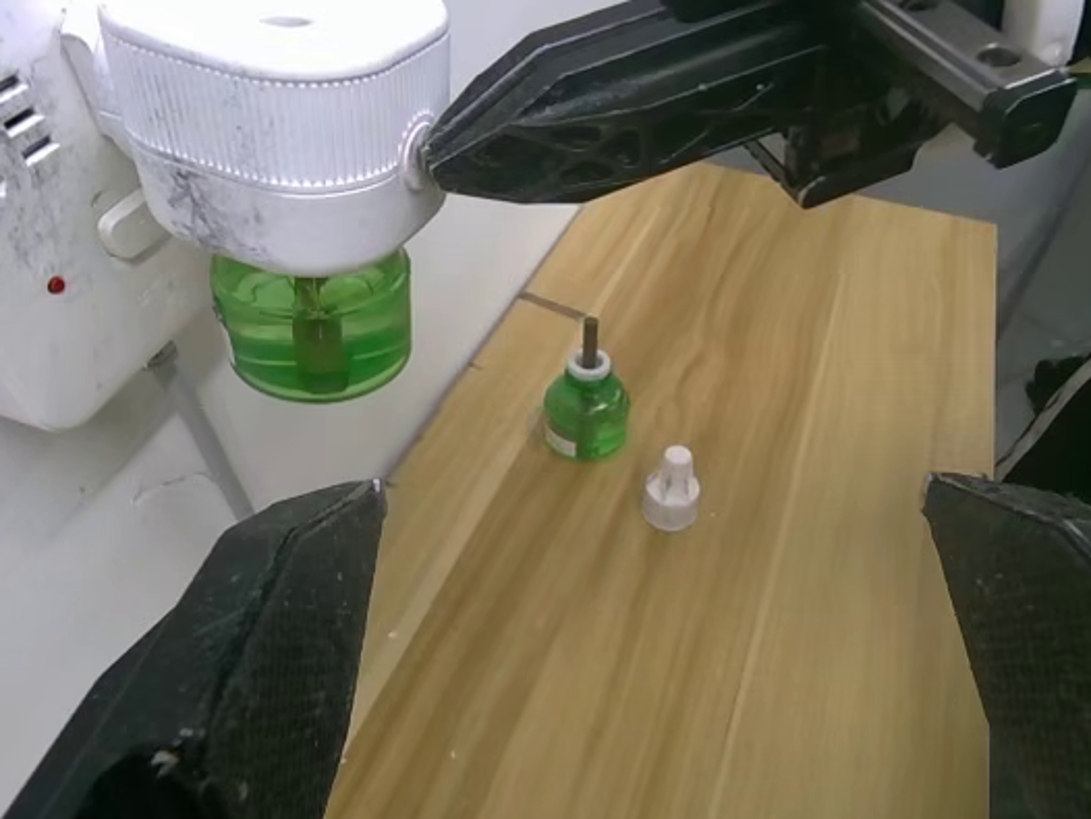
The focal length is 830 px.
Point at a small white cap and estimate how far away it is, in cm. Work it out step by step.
Position in the image: (673, 490)
Endpoints: (644, 488), (700, 488)
Apparent span = 700 − 644 = 56 px
True span ≈ 2.6 cm
Depth = focal length × true span ÷ apparent span = 830 × 2.6 ÷ 56 = 38.5 cm
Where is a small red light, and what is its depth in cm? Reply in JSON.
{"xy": [59, 287], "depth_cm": 16.9}
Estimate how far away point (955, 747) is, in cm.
31.7
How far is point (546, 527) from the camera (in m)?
0.391
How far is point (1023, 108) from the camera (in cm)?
13.4
